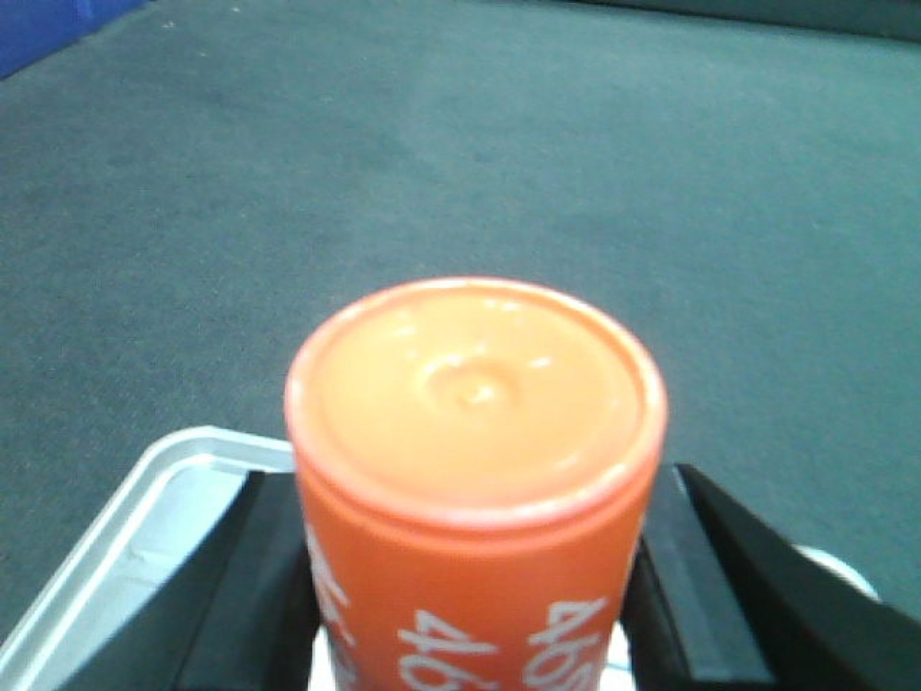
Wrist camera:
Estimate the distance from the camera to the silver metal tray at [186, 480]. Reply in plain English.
23.1 centimeters, roughly.
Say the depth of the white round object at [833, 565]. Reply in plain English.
Maybe 23.1 centimeters.
